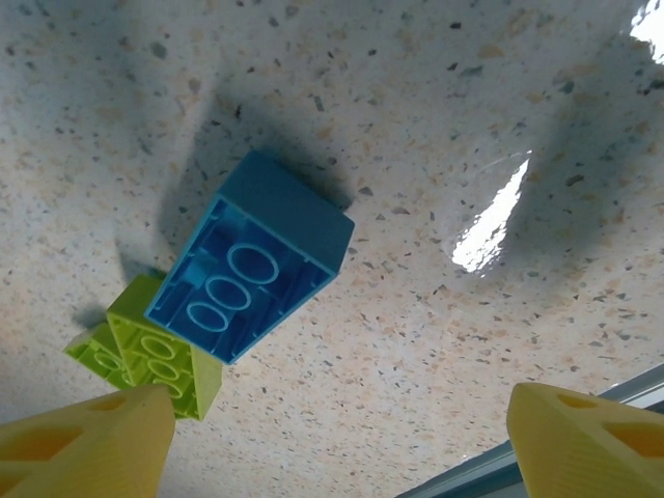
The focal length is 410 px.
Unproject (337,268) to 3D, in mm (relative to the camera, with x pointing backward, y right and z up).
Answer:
(-91, 1, -3)

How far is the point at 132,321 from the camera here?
0.132 meters

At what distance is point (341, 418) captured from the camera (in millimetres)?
188

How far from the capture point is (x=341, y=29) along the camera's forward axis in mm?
78

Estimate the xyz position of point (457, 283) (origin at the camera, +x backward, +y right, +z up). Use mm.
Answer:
(-114, 35, -9)

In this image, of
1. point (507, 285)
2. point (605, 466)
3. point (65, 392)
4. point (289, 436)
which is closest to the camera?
point (605, 466)

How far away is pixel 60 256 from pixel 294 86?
0.425 feet

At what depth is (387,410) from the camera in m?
0.172

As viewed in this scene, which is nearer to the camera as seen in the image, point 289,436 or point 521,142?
point 521,142

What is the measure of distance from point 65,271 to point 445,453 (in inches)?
7.23

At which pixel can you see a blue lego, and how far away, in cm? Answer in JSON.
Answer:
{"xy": [249, 272], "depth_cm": 10.1}

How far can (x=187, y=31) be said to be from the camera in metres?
0.087

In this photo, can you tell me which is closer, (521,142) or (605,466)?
(605,466)

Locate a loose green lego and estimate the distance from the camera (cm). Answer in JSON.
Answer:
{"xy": [156, 358], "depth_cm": 15.0}

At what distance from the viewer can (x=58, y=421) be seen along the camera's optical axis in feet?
0.235

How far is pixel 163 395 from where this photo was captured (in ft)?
0.292

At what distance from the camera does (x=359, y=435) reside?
0.195m

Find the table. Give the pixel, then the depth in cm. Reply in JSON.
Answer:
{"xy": [436, 135], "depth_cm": 8.7}

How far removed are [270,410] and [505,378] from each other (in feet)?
0.390

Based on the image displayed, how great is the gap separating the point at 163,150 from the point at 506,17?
8.8 centimetres
